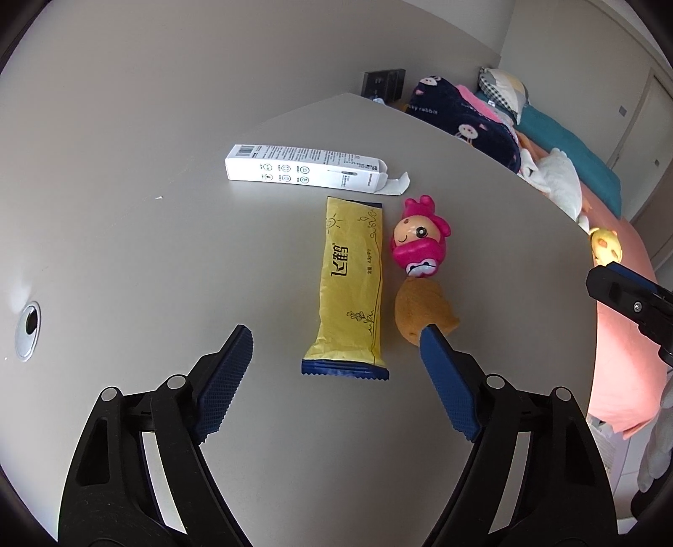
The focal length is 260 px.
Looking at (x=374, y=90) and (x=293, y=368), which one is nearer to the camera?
(x=293, y=368)

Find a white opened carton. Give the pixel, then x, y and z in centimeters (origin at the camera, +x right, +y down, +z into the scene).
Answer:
(303,169), at (-3.0, -8.5, 21.4)

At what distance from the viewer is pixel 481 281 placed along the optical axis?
192mm

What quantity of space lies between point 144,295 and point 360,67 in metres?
0.483

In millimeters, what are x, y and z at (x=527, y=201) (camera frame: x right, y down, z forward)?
(256, -90, 275)

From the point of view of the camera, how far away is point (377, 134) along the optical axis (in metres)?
0.304

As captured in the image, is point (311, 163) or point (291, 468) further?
point (311, 163)

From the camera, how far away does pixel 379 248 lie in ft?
0.585

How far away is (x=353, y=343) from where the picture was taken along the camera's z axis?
0.433 feet

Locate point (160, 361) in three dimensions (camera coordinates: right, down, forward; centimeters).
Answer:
(-11.2, 5.9, 12.8)

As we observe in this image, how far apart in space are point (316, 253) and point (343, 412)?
0.362 ft

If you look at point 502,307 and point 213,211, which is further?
point 213,211

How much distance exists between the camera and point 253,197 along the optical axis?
0.701 feet

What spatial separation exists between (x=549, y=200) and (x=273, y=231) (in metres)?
0.398

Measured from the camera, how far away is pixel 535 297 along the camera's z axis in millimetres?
189

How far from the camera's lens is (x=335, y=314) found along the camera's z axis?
5.52 inches

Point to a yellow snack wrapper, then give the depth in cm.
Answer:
[349,290], 15.3 cm

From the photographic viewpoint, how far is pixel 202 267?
0.558ft

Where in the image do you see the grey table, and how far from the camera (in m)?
(168, 261), 0.169 m

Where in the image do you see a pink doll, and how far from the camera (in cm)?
(419,238), 16.5 cm

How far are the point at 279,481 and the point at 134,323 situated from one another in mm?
139
